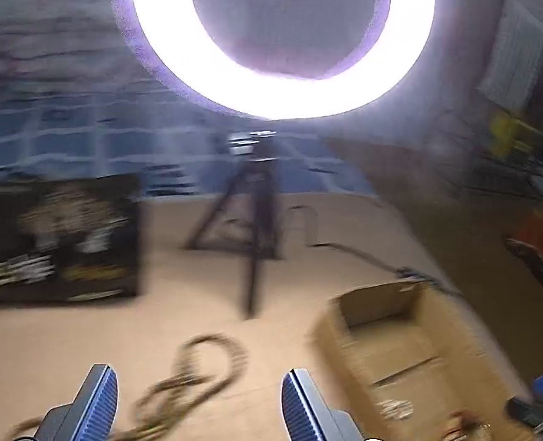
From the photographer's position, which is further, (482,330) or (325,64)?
(482,330)

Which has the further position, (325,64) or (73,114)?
(73,114)

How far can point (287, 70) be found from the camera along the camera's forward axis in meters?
0.331

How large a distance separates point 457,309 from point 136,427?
1.591ft

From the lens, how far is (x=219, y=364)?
357 millimetres

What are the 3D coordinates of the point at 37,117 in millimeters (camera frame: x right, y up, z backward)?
(-542, 271, -769)

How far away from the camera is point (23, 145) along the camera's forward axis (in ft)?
2.119

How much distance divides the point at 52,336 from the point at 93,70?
84.0 centimetres

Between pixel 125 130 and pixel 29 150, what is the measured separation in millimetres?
221

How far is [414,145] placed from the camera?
2.246m

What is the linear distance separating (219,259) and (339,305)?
172 millimetres

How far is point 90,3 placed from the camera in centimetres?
80.0

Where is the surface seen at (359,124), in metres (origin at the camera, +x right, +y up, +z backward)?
(0.493, 0.536, -2.032)

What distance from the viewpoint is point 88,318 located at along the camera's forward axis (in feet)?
1.172

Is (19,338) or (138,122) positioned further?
(138,122)

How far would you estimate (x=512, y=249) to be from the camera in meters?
1.545

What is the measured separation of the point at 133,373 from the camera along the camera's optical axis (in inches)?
12.63

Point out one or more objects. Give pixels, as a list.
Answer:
- necklace (187,389)
